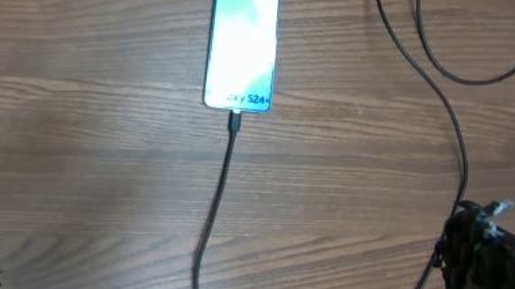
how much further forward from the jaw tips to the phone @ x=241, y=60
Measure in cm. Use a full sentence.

Only counting the approach direction, the phone @ x=241, y=60 is forward of the fingertip plane by 38.1 cm.

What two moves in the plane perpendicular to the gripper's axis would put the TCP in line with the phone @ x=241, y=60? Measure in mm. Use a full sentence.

The in-plane displacement from the gripper axis to the phone @ x=241, y=60 amounts to 37 mm to the right and 117 mm down.

